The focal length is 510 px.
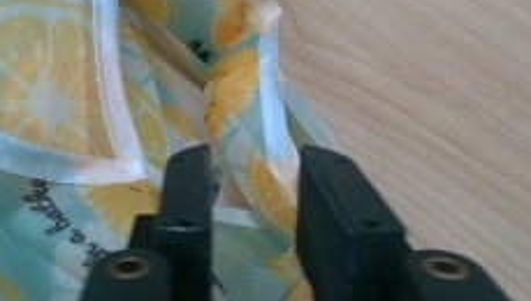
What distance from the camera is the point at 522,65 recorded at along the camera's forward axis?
0.784 feet

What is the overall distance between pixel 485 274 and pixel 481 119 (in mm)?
171

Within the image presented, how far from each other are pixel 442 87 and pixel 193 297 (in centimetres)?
18.8

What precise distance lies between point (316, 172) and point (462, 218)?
0.435 feet

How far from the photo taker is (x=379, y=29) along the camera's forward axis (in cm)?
25.0

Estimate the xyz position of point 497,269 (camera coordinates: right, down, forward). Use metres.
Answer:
(0.084, 0.044, 0.194)

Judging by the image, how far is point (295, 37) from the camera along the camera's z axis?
0.248 meters

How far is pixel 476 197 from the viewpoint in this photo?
20.8 cm

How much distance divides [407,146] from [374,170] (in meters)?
0.018

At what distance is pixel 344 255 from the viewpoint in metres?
0.075

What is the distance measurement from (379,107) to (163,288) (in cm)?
17.9

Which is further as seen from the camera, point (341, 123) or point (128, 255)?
point (341, 123)

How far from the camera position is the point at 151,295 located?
63mm

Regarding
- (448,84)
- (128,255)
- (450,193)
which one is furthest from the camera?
(448,84)

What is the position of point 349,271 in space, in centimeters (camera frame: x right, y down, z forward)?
(1.2, 1.8, 7.4)

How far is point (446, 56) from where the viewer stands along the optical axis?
242 millimetres

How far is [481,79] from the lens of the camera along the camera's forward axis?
23.5 centimetres

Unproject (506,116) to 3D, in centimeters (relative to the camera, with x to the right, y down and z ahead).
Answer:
(10.2, -1.4, 22.6)

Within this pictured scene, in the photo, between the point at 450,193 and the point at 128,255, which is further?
the point at 450,193

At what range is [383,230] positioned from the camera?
0.073m

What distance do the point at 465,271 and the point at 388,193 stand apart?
0.141m

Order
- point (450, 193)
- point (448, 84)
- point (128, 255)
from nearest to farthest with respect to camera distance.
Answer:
point (128, 255)
point (450, 193)
point (448, 84)
